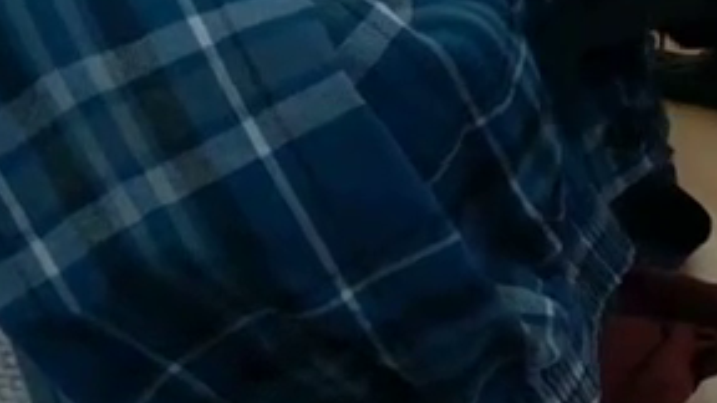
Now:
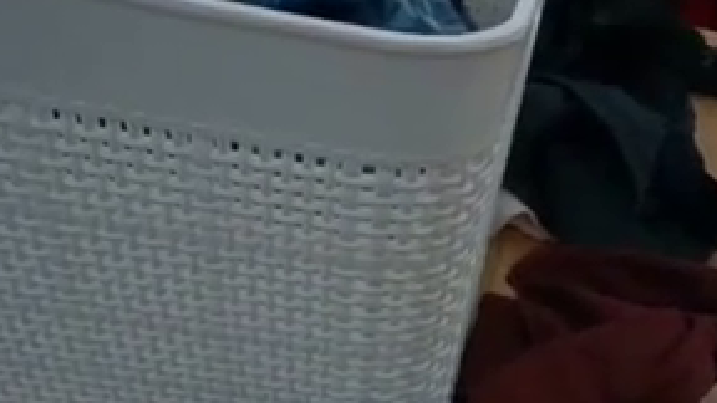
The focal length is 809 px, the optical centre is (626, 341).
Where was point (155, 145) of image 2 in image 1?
hidden
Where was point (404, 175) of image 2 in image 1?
hidden
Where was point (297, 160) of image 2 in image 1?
hidden
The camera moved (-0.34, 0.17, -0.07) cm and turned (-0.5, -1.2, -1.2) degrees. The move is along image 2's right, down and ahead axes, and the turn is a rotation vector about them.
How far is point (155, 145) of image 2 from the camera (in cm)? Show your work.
In image 1: hidden, so can't triangulate
Estimated depth: about 16.0 cm
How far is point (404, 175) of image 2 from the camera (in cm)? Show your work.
In image 1: hidden, so can't triangulate
Estimated depth: about 16.3 cm
